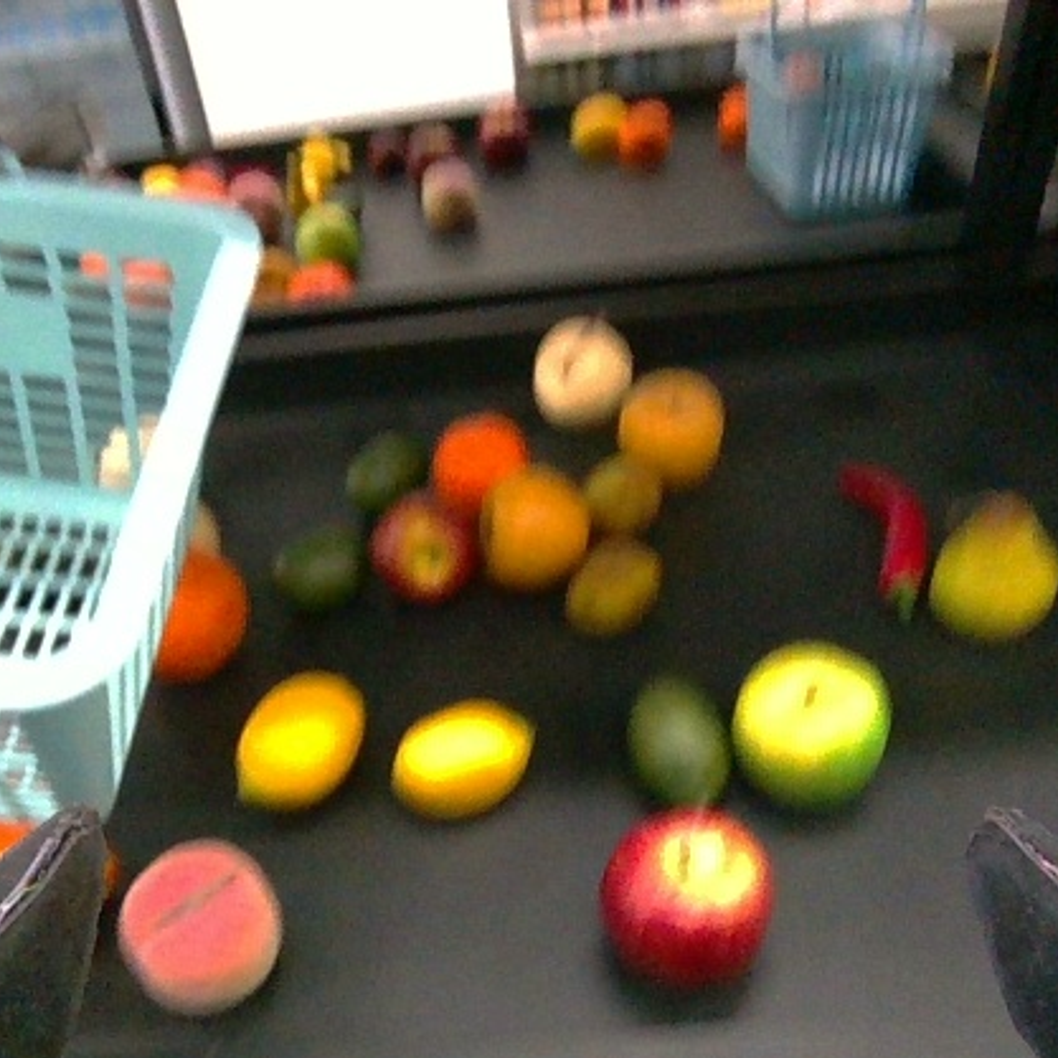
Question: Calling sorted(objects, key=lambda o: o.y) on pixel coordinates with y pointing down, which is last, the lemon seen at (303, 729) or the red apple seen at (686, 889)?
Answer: the red apple

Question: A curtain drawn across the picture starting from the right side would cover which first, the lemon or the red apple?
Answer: the red apple

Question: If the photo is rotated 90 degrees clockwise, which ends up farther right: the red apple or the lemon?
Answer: the lemon

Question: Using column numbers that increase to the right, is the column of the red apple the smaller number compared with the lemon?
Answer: no

